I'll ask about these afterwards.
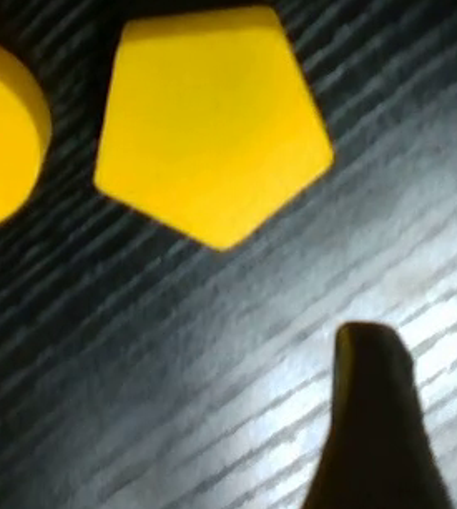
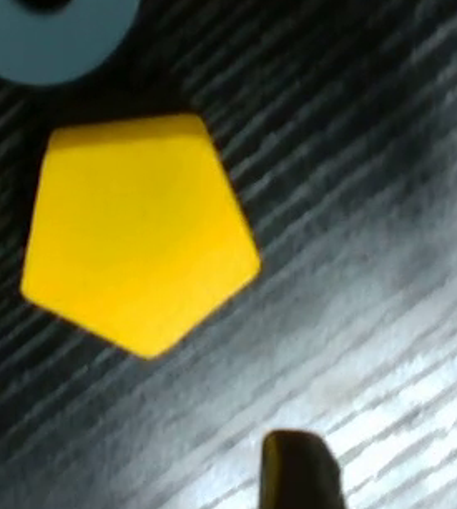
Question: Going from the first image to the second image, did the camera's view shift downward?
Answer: No

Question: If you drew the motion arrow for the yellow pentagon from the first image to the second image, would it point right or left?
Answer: Left

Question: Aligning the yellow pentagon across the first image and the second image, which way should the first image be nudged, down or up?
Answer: Down

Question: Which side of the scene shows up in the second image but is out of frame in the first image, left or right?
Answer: Right

